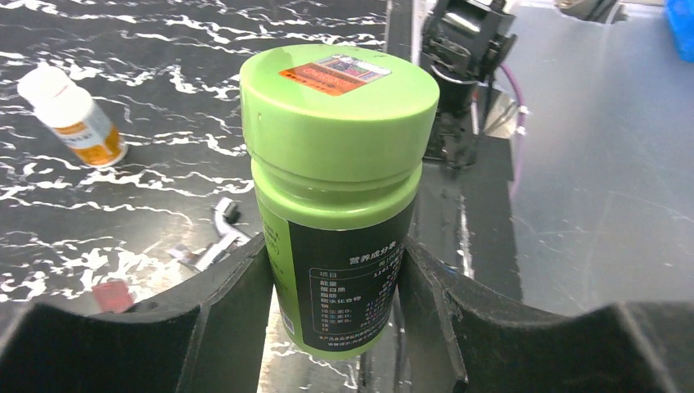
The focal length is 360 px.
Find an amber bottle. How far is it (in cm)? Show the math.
Position in the image: (75, 122)
Edges: (56, 134), (92, 97)
Apparent size = √((92 − 56)² + (134 − 97)²) = 52 px
Real size ≈ 5.1 cm
Distance from the camera = focal length × real size ÷ apparent size = 360 × 5.1 ÷ 52 = 35.3 cm
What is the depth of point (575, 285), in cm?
35.4
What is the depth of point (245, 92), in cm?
7.8
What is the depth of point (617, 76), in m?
0.514
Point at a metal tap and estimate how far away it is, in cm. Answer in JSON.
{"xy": [223, 232], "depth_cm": 35.3}
